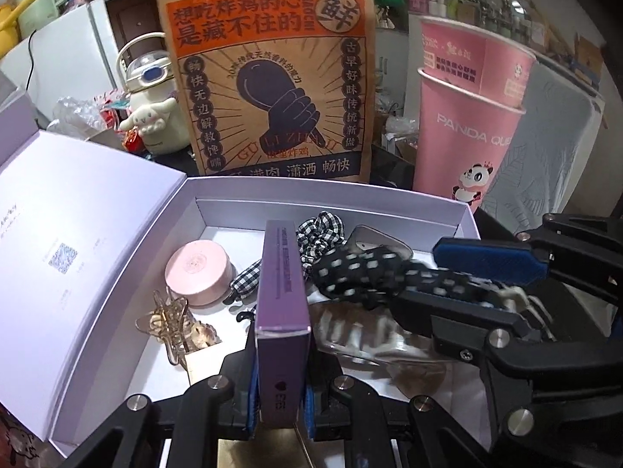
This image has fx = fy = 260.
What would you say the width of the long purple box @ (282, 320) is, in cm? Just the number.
1.4
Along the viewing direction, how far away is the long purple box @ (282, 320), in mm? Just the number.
69
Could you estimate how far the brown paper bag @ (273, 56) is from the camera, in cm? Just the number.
14.5
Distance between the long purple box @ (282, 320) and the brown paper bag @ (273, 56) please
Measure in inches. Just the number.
7.0
